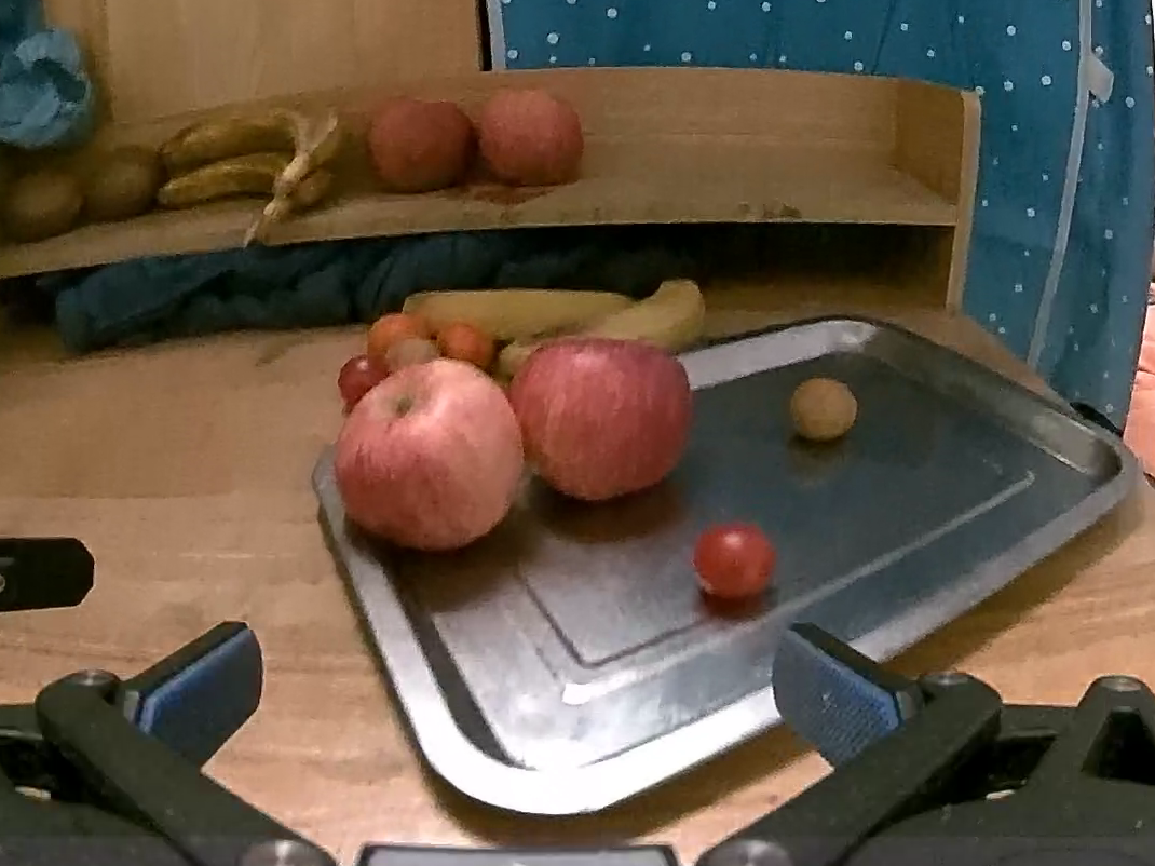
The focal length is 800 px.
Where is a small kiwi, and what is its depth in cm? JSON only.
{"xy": [121, 187], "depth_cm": 49.3}
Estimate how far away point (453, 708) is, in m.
0.20
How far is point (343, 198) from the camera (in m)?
0.48
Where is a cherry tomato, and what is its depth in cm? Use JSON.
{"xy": [733, 557], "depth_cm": 23.3}
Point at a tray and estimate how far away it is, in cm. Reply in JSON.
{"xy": [559, 665], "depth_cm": 22.4}
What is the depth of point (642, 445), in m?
0.27
